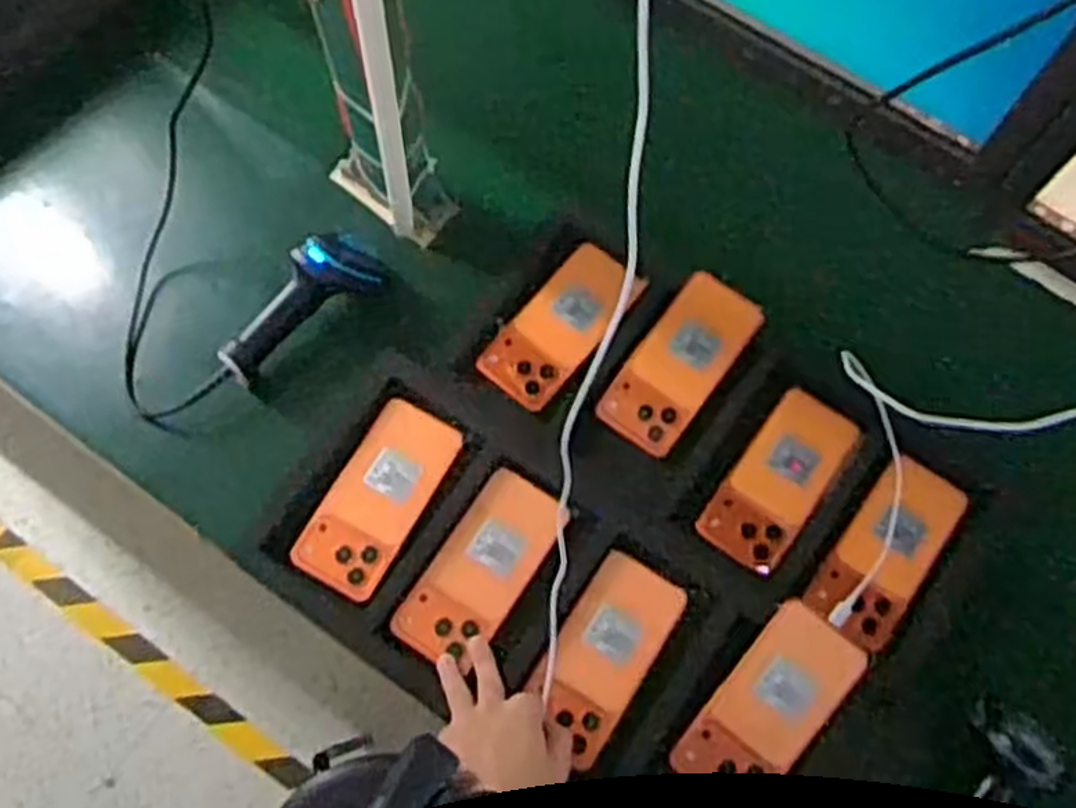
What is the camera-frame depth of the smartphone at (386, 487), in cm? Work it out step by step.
Opposite edges: (430, 413), (324, 584)
Actual span parallel to the image plane: about 16.9 cm
Apparent span = sqrt((430 - 324)^2 + (584 - 413)^2) = 201 px
Focal length: about 1000 px
Distance from the camera = focal length * actual span / apparent span = 1000 * 16.9 / 201 = 84.1 cm
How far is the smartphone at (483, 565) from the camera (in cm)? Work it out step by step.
Opposite edges: (539, 488), (420, 655)
Actual span parallel to the image plane: about 16.6 cm
Apparent span = sqrt((539 - 420)^2 + (655 - 488)^2) = 205 px
Distance from the camera = focal length * actual span / apparent span = 1000 * 16.6 / 205 = 81.0 cm
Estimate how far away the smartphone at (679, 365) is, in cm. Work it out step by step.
Opposite edges: (732, 288), (623, 438)
Actual span parallel to the image plane: about 16.6 cm
Apparent span = sqrt((732 - 623)^2 + (438 - 288)^2) = 185 px
Distance from the camera = focal length * actual span / apparent span = 1000 * 16.6 / 185 = 89.7 cm
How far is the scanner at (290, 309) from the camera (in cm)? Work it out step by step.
Opposite edges: (219, 360), (365, 251)
Actual span parallel to the image plane: about 16.5 cm
Apparent span = sqrt((365 - 219)^2 + (360 - 251)^2) = 182 px
Distance from the camera = focal length * actual span / apparent span = 1000 * 16.5 / 182 = 90.7 cm
